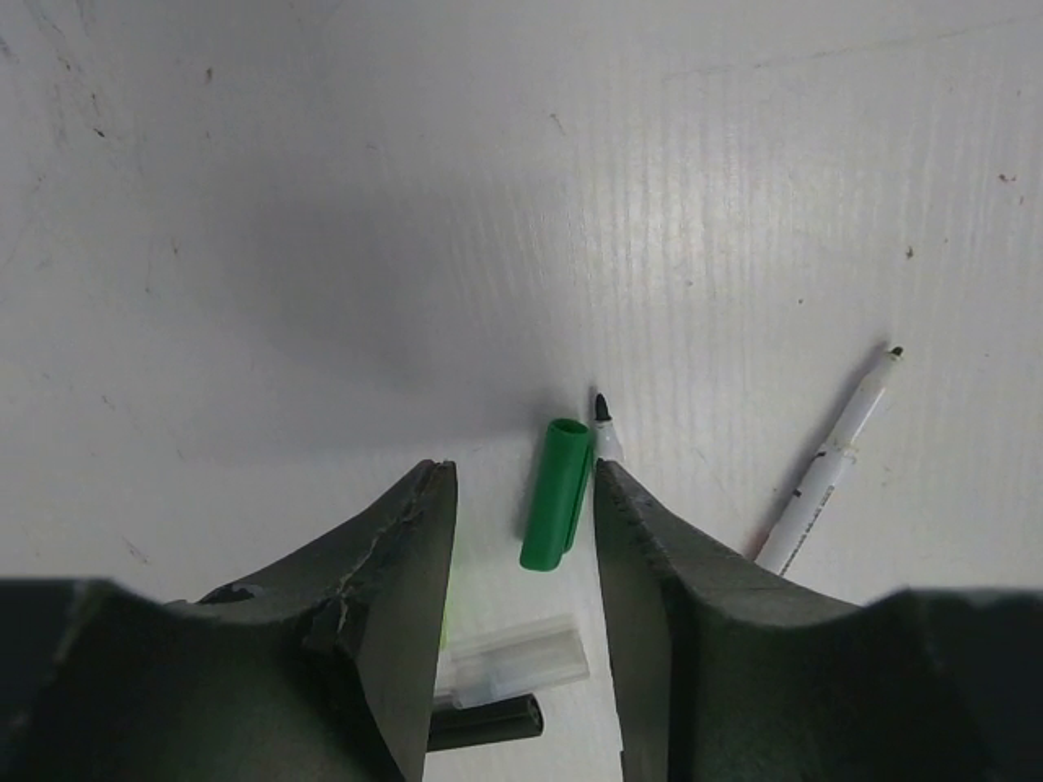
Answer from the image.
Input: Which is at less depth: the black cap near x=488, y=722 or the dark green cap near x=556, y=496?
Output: dark green cap
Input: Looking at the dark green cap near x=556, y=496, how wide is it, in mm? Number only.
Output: 14
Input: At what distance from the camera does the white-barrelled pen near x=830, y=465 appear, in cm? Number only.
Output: 17
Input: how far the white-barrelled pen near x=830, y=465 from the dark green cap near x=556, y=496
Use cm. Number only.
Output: 8
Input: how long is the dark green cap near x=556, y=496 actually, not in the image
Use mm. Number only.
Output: 43
